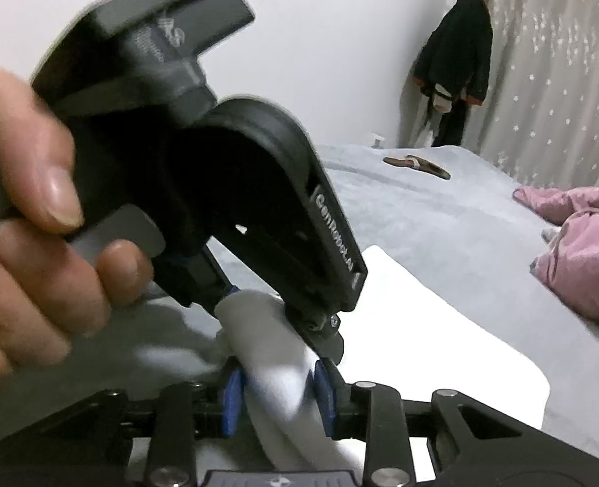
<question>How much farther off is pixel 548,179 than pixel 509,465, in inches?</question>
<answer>75.2 in</answer>
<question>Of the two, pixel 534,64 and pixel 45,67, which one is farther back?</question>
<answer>pixel 534,64</answer>
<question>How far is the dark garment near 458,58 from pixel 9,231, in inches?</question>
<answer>93.3 in</answer>
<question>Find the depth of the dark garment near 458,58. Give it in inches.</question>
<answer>74.9 in</answer>
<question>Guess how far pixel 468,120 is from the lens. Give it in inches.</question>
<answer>87.3 in</answer>
